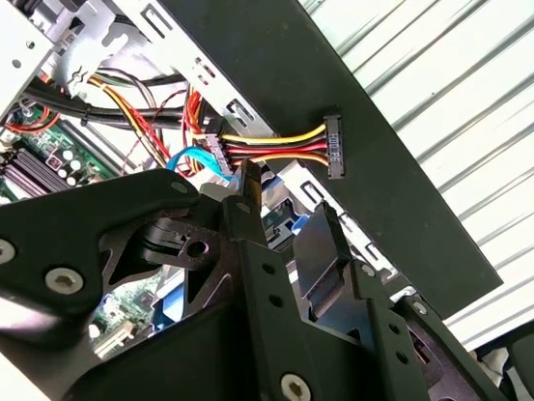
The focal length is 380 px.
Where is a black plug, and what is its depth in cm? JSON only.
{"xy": [334, 145], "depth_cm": 14.0}
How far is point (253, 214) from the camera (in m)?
0.118
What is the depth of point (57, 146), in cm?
31.4
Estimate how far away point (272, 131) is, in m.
0.156
